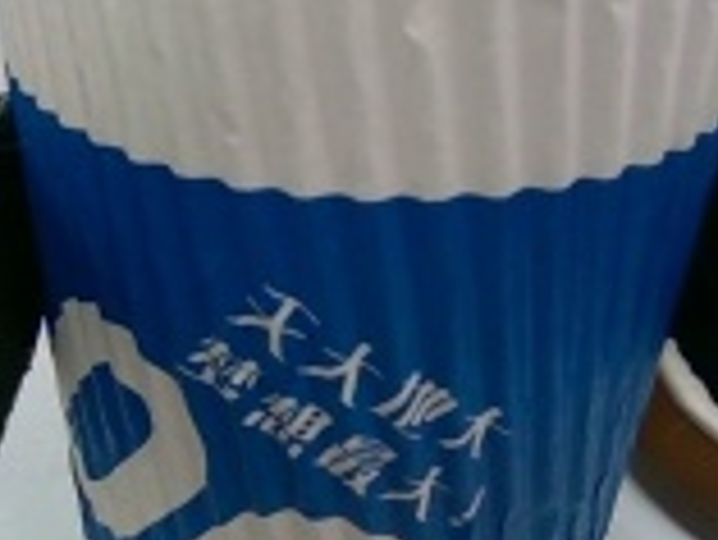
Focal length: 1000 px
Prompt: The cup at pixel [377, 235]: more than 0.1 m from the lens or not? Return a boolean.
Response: False

